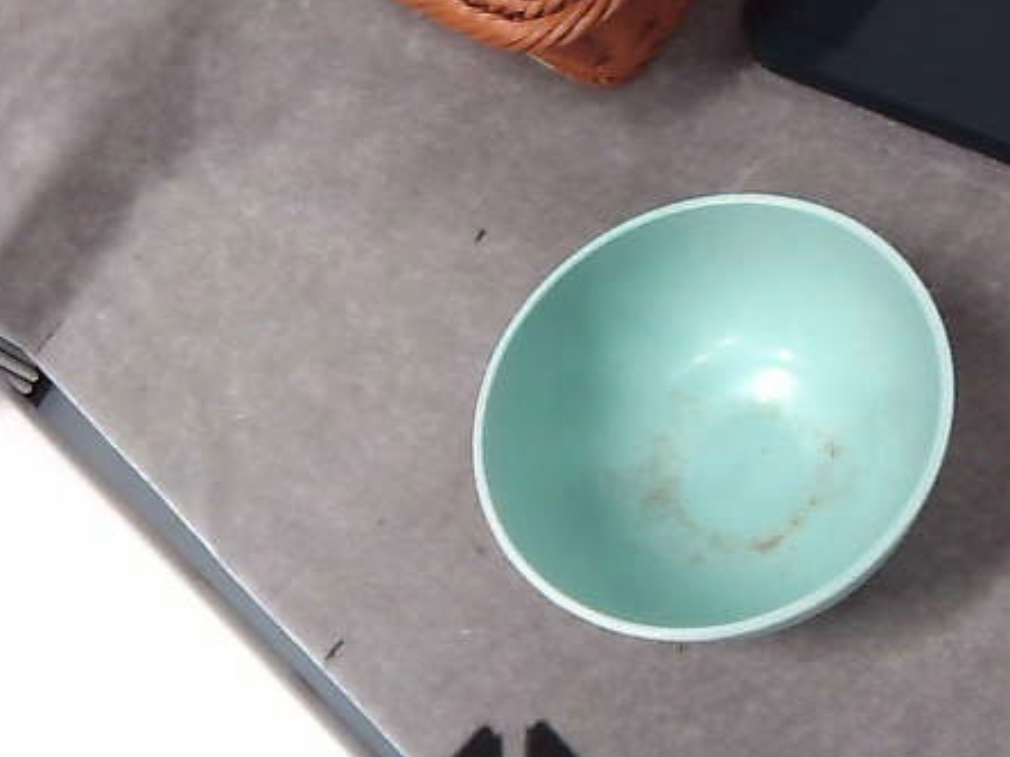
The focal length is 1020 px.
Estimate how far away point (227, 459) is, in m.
0.385
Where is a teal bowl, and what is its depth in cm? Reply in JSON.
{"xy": [712, 414], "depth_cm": 30.9}
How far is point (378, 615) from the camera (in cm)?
33.6
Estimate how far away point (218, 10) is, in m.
0.480
